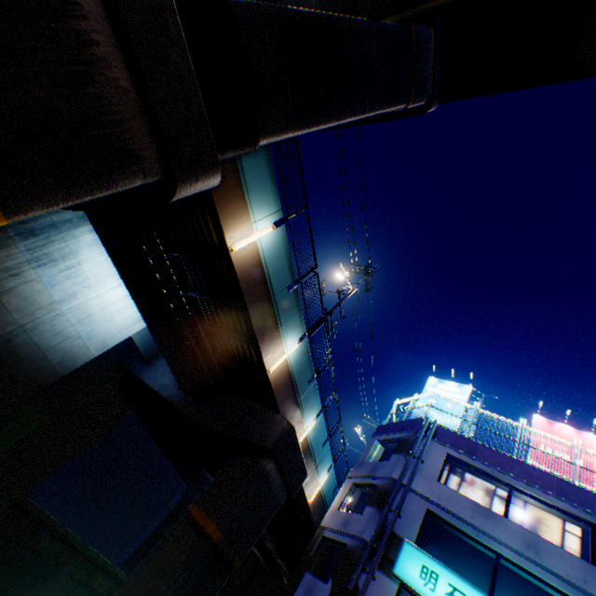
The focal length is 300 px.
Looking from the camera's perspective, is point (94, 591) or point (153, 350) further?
point (94, 591)

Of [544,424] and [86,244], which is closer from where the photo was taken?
[86,244]

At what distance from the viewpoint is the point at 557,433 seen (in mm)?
16688

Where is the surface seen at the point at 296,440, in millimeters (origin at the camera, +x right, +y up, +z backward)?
(-59, -6071, -12656)

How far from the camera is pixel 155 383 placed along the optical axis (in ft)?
51.2

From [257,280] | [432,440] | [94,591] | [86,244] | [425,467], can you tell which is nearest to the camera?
[257,280]

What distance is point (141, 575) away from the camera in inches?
365

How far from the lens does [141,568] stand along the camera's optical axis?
9414mm

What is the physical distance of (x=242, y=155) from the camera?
7.91 m

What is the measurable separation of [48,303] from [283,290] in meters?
10.4

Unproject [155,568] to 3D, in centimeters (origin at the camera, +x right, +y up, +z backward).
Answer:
(-449, -849, -935)

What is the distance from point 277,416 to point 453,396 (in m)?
13.0

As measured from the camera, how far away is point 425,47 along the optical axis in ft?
48.1

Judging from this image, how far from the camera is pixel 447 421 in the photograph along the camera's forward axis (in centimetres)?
1792

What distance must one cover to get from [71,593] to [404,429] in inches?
902

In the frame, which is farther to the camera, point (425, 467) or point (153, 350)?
point (153, 350)

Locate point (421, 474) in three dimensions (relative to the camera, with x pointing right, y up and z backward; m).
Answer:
(5.98, -8.56, -14.45)

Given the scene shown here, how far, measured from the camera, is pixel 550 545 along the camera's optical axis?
1154 cm

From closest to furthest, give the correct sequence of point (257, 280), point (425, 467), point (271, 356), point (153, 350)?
point (257, 280)
point (271, 356)
point (425, 467)
point (153, 350)

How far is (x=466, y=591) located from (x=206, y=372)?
41.8 feet

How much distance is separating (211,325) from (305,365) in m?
4.52

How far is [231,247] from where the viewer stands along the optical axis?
885cm

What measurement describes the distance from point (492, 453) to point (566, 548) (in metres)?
3.83
